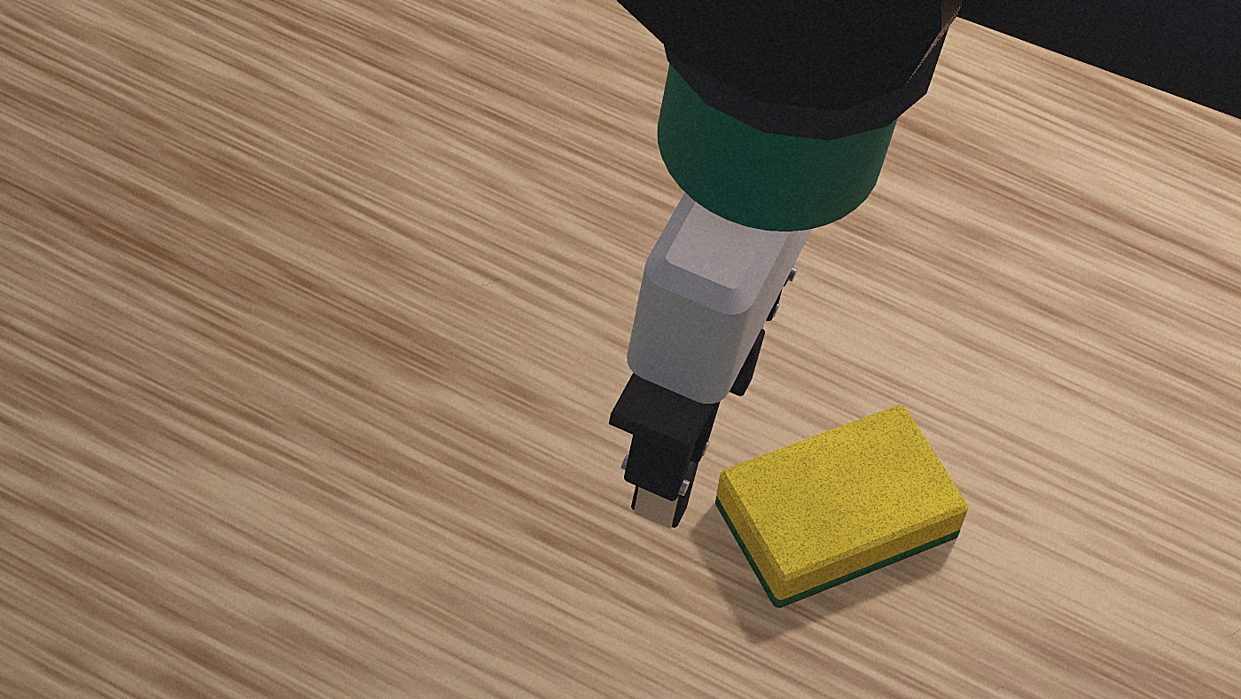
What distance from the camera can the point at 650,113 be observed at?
1.09 meters

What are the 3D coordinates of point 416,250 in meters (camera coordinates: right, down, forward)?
(-0.096, -0.046, 1.033)

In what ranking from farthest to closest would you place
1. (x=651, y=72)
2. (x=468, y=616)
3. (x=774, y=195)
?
(x=651, y=72) → (x=468, y=616) → (x=774, y=195)

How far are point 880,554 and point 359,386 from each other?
0.799ft

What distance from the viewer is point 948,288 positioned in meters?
1.04

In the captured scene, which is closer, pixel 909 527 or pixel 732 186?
pixel 732 186

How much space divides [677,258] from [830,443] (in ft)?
1.37

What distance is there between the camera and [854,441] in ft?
3.13

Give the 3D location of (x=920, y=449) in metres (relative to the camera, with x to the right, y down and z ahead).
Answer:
(0.130, 0.043, 0.953)

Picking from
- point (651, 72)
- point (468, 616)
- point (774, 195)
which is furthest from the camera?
point (651, 72)

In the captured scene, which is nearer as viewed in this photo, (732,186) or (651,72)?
(732,186)

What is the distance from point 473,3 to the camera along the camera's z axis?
113.0 centimetres

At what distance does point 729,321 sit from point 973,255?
0.53 metres

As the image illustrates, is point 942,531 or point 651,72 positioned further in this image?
point 651,72

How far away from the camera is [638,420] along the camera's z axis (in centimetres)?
57.5

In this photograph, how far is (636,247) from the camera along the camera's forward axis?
1.04 m

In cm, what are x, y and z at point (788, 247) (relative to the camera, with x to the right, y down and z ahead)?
(4.4, -2.6, 57.2)

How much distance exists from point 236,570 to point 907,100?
493 mm

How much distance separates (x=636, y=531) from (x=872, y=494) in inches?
4.05

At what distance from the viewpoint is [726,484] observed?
938 mm

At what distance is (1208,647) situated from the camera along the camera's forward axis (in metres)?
0.93

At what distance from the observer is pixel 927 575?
946 millimetres

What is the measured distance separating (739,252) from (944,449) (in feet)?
1.50
